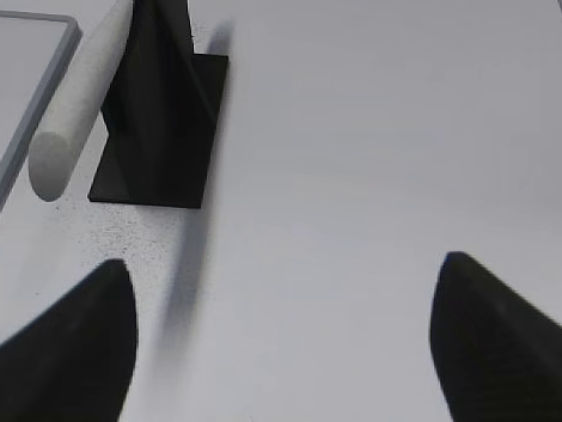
Query: The spot near (78, 102): less than 190 mm from camera?
Result: No.
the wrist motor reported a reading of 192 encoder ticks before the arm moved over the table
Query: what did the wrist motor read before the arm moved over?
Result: 192 encoder ticks
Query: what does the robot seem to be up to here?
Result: maybe reaching for something on the stand, hard to tell
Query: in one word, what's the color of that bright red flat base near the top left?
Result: black
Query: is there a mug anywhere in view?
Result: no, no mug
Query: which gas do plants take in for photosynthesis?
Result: carbon dioxide
